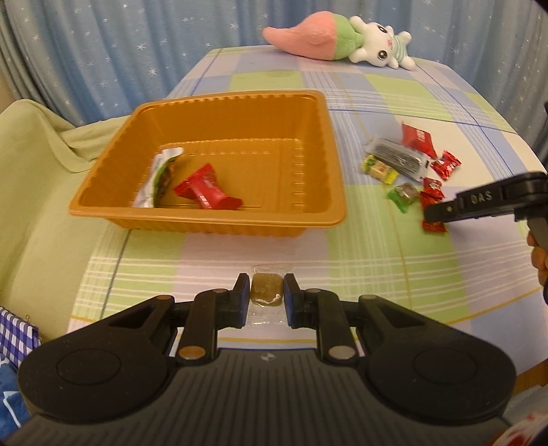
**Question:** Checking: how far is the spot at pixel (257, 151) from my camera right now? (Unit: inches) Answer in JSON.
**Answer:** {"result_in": 13.1}

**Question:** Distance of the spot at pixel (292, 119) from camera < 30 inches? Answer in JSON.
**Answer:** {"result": true}

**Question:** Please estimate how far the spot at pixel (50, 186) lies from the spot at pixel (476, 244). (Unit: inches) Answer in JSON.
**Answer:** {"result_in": 52.8}

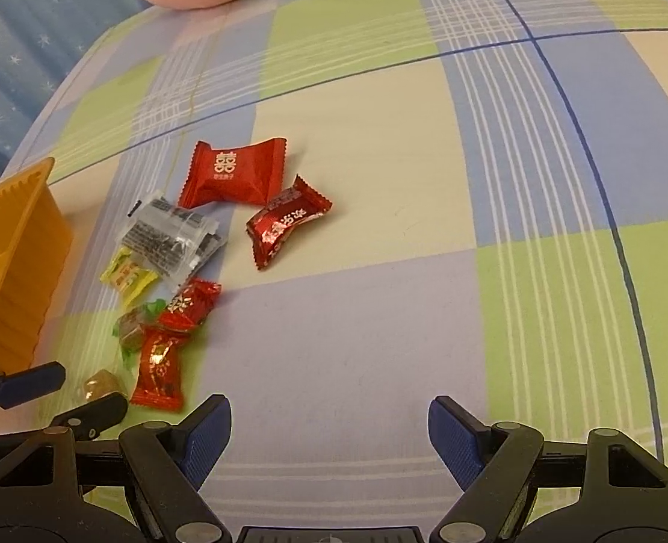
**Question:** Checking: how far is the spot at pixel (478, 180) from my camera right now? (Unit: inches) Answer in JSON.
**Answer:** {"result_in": 9.2}

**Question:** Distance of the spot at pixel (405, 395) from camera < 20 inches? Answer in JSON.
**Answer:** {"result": true}

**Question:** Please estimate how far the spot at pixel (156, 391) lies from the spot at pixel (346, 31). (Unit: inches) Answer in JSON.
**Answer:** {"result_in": 12.9}

